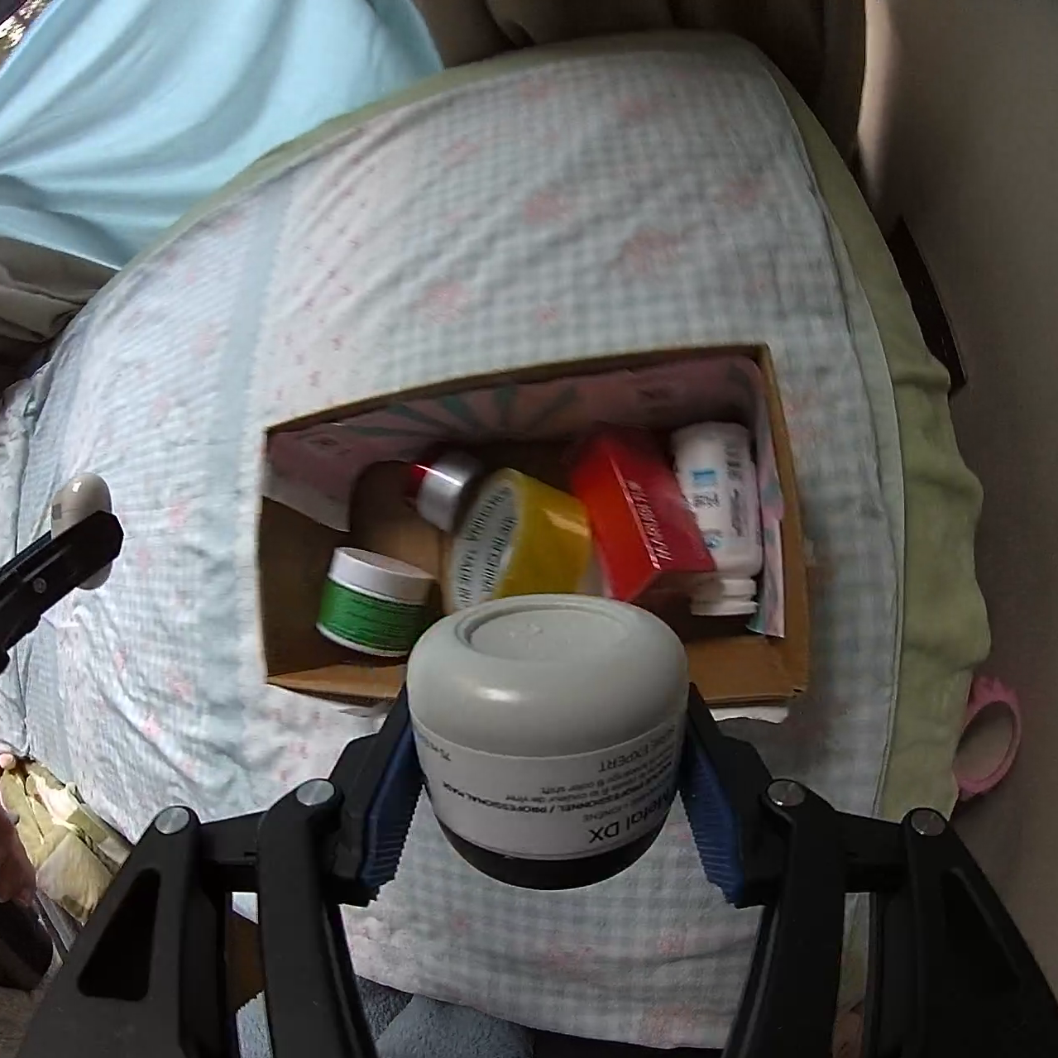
- Compared with the white bottle near 720,513, which side edge of the frame is the yellow tape roll closer to, left or right?
- Left
- Suppose an object were set at the exact midpoint of the green jar near 372,605 and the white cream jar near 550,729. Would it show up left of the green jar near 372,605 in the image?
- No
